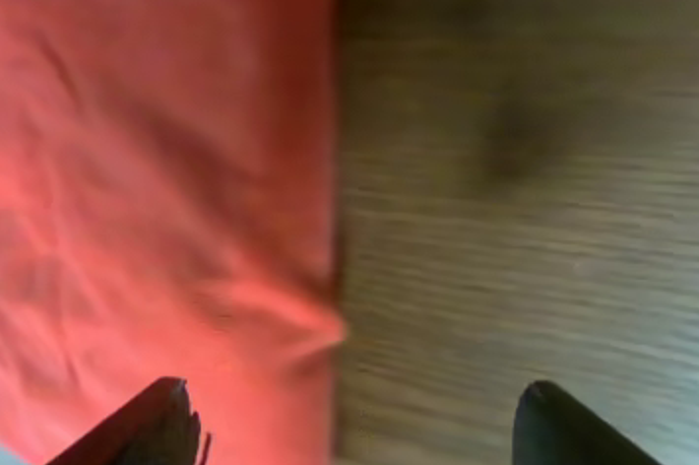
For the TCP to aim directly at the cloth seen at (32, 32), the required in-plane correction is 7.3 centimeters left and 4.1 centimeters up.
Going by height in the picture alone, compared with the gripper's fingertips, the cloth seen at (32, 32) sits higher.
